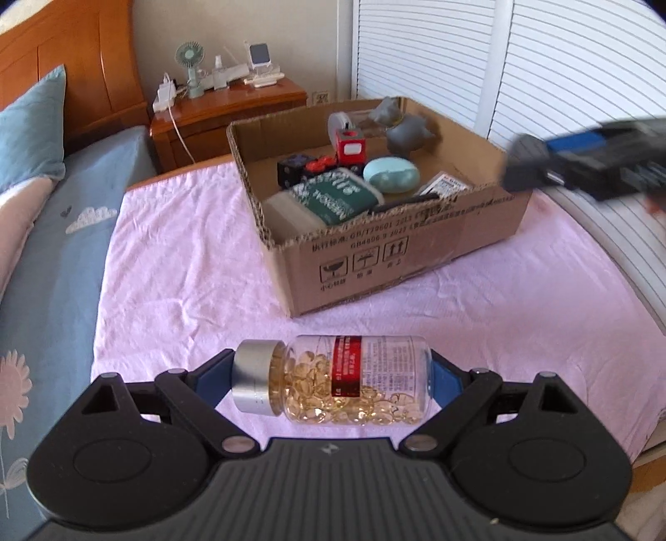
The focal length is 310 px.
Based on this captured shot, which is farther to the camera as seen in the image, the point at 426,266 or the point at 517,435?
the point at 426,266

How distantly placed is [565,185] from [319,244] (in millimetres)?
141

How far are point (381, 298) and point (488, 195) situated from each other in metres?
0.120

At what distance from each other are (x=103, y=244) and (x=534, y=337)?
597 millimetres

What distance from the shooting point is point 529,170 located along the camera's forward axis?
0.127 meters

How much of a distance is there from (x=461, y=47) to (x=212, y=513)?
35.01 inches

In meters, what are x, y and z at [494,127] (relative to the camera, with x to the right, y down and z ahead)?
(0.373, -0.347, 0.570)

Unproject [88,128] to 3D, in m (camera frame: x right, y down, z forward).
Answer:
(-0.784, -0.492, 0.683)

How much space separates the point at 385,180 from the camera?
0.289 m

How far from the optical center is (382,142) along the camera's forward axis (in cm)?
39.1

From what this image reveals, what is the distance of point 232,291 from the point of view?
0.248 meters

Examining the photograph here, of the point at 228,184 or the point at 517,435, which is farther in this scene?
the point at 228,184

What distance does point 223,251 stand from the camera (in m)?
0.279

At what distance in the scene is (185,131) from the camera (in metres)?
0.725

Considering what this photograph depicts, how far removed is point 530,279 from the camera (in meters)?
0.251

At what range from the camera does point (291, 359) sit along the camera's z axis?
0.135 meters

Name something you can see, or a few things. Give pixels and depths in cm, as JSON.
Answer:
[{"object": "wooden nightstand", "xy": [233, 112], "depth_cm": 75.0}, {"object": "teal case", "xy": [391, 175], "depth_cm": 28.8}, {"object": "green-and-white canister", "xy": [333, 200], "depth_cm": 23.1}, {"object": "box", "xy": [375, 266], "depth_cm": 22.0}, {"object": "pink cloth", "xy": [179, 258], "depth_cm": 27.4}]

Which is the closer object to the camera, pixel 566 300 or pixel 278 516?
pixel 278 516
